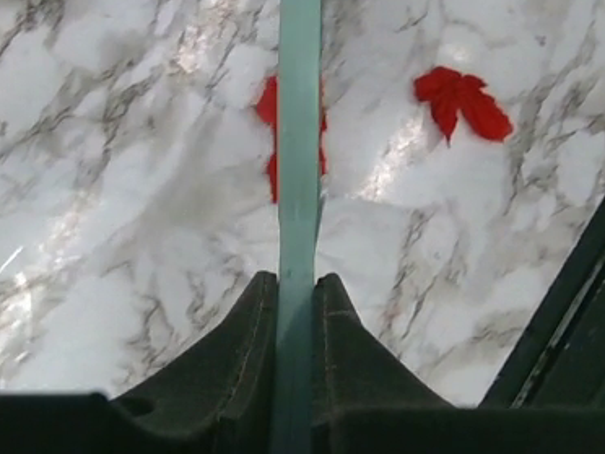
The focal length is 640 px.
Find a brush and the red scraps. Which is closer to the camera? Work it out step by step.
Brush: pixel (298, 103), depth ≈ 14.9 cm
Red scraps: pixel (464, 103), depth ≈ 43.0 cm
Depths: 14.9 < 43.0
Closer: brush
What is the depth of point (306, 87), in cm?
14.9
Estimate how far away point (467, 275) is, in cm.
43.8
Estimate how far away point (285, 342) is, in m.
0.103
